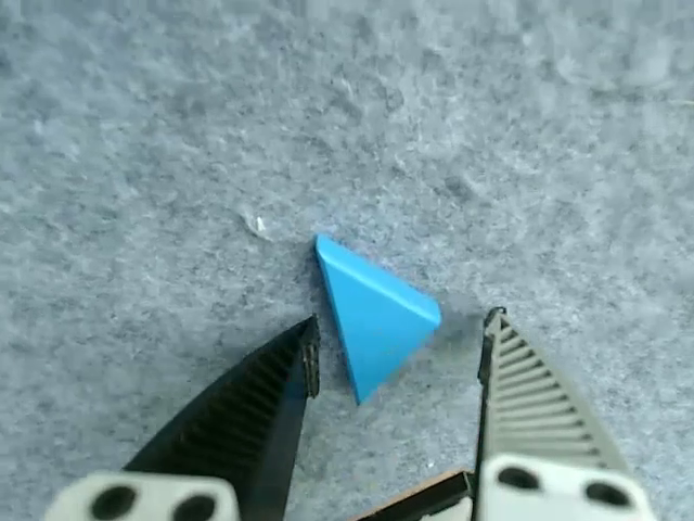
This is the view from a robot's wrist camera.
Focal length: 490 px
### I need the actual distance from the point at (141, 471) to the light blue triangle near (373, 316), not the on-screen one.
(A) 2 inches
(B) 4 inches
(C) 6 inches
A

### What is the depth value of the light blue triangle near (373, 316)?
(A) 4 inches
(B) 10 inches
A

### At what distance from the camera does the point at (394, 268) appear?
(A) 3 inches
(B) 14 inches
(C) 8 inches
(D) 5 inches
D

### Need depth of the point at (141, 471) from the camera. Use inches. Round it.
3 inches

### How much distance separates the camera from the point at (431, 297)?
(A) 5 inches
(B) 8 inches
A

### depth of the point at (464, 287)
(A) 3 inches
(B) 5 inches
B

